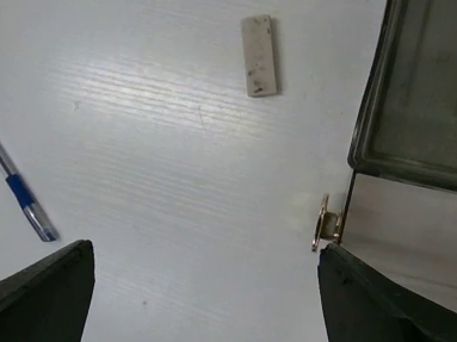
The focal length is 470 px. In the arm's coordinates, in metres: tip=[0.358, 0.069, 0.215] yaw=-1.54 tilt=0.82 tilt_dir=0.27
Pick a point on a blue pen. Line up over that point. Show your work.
Blue pen: pixel (30, 207)
Going straight down, the gripper lands at: (285, 196)
Error right in the image ~ -0.211 m
Error up in the image ~ -0.014 m
Image right, in the arm's axes = (cos(yaw), sin(yaw)) = (cos(-1.54), sin(-1.54)) = (0.031, -1.000)
Image up, in the arm's axes = (-sin(yaw), cos(yaw)) = (1.000, 0.031)
Move = error right * image right + error up * image up = -0.211 * (0.031, -1.000) + (-0.014) * (1.000, 0.031) = (-0.021, 0.211) m
Target = tip + move = (0.358, 0.069) + (-0.021, 0.211) = (0.337, 0.280) m
Length of the move = sqrt((-0.021)**2 + 0.211**2) = 0.212 m
Lined up already (within 0.02 m)? 0.212 >= 0.02, so no
